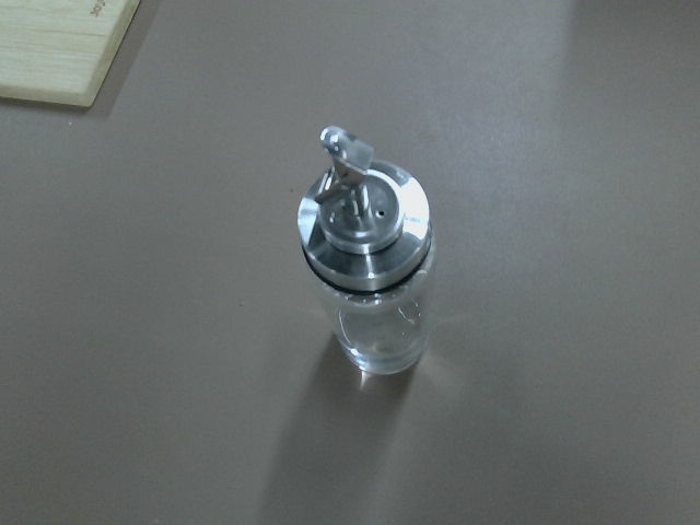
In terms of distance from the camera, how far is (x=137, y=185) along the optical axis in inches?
15.87

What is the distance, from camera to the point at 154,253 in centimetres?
38.0

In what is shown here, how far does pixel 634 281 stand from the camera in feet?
1.110

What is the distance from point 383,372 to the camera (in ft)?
1.063

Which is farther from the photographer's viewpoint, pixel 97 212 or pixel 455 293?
pixel 97 212

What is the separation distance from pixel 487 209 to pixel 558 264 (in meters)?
0.062

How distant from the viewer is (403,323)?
9.70 inches

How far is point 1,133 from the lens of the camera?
1.427 feet

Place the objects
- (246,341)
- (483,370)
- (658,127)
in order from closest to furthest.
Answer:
1. (483,370)
2. (246,341)
3. (658,127)

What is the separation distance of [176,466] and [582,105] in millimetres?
390

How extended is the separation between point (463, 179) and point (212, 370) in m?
0.225

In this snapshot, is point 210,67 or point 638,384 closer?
point 638,384

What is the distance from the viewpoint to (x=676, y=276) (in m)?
0.337

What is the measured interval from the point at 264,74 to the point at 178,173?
113 millimetres

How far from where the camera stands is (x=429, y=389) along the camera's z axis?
0.325 meters

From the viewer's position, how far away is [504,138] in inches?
15.25

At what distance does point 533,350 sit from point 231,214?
0.774ft

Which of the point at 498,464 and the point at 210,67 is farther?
the point at 210,67

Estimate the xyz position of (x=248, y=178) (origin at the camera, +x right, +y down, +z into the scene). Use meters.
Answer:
(-0.080, -0.064, 0.395)

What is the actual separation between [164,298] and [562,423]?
11.03 inches

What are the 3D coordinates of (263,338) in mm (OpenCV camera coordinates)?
(-61, 53, 348)

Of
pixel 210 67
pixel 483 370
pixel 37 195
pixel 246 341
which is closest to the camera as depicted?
pixel 483 370

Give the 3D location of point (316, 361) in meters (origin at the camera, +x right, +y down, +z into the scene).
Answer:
(-0.023, 0.067, 0.338)
